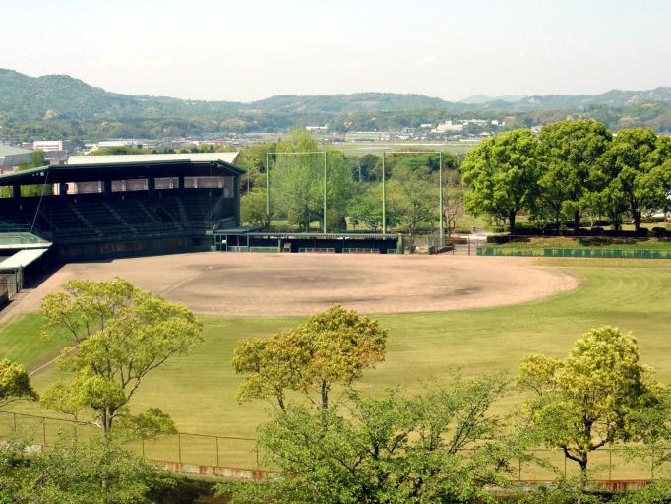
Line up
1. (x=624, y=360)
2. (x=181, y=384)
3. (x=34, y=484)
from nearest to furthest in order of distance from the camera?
1. (x=34, y=484)
2. (x=624, y=360)
3. (x=181, y=384)

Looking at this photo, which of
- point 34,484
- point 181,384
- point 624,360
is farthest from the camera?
point 181,384

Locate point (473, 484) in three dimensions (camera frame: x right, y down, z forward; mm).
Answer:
(4473, 7531, 31712)

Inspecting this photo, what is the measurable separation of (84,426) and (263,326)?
1193 inches

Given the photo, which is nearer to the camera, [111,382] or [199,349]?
[111,382]

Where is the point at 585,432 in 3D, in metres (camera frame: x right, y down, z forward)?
(10.01, 7.22, 39.17)

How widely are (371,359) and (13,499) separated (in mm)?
24908

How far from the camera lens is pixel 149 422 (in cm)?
4485

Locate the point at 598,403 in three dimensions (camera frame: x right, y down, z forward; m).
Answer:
(10.63, 6.10, 39.58)

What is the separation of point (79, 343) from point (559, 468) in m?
23.3

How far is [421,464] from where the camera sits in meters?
30.5

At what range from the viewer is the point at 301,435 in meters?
32.7

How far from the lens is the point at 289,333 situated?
48.9m

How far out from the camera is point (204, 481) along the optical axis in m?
43.7

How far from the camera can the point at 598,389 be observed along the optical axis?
39.5 m

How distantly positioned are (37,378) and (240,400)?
21891mm

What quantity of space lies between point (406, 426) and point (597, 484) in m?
12.7

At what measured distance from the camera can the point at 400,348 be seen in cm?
7093

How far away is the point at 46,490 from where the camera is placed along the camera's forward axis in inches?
1112

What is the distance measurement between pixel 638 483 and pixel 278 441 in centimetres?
1684

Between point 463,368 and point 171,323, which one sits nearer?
point 171,323

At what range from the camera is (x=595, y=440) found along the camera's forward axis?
161ft

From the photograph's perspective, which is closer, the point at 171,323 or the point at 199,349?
the point at 171,323
